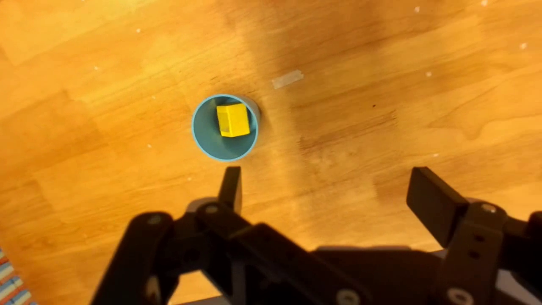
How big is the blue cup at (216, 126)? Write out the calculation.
Real span ~ 8.9 cm
Edge pixels: (191, 125), (258, 130)
Span in pixels = sqrt((258 - 191)**2 + (130 - 125)**2) = 67 px
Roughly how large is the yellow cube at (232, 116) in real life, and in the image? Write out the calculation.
Real span ~ 4.5 cm
Edge pixels: (231, 104), (235, 137)
Span in pixels = sqrt((235 - 231)**2 + (137 - 104)**2) = 33 px
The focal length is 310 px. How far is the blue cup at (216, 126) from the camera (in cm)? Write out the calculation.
Depth = focal length * real span / span in pixels = 310 * 8.9 / 67 = 41.2 cm
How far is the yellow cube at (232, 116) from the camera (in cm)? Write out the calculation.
Depth = focal length * real span / span in pixels = 310 * 4.5 / 33 = 42.3 cm
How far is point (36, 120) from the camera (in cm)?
48.3
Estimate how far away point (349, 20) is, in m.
0.380
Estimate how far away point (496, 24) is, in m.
0.360
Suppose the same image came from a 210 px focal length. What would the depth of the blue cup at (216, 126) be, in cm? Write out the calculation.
Depth = focal length * real span / span in pixels = 210 * 8.9 / 67 = 27.9 cm
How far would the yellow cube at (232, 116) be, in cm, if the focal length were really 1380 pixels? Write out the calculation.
Depth = focal length * real span / span in pixels = 1380 * 4.5 / 33 = 188.2 cm
